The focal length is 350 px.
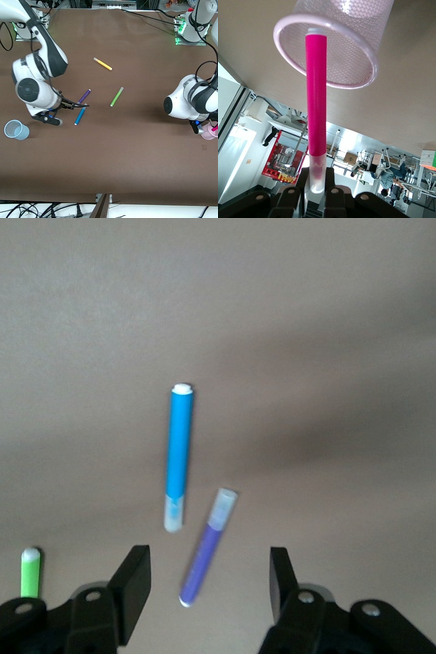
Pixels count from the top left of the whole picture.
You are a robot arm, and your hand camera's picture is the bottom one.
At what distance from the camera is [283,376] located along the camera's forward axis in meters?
0.278

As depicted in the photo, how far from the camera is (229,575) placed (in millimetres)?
347

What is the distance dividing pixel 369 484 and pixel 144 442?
0.660 ft

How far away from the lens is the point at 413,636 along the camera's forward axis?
0.093m

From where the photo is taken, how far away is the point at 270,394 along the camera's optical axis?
11.18 inches

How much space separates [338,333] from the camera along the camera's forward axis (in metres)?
0.265

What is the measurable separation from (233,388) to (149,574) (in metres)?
0.163

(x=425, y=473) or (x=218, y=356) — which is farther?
(x=425, y=473)

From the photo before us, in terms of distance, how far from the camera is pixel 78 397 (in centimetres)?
29.5

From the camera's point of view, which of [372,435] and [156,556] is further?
[156,556]

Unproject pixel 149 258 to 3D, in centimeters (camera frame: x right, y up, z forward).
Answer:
(-5.0, 12.9, 25.8)

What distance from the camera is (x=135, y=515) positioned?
0.329m

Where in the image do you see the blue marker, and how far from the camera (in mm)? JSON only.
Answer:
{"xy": [178, 455], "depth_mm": 296}

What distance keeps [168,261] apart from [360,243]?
139 millimetres

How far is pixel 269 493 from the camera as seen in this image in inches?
12.35

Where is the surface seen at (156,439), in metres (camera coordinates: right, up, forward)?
(-0.052, -0.004, 0.303)

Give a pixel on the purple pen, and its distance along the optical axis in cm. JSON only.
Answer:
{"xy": [205, 550], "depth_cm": 32.7}

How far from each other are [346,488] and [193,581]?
0.171m

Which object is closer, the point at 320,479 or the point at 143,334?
the point at 143,334
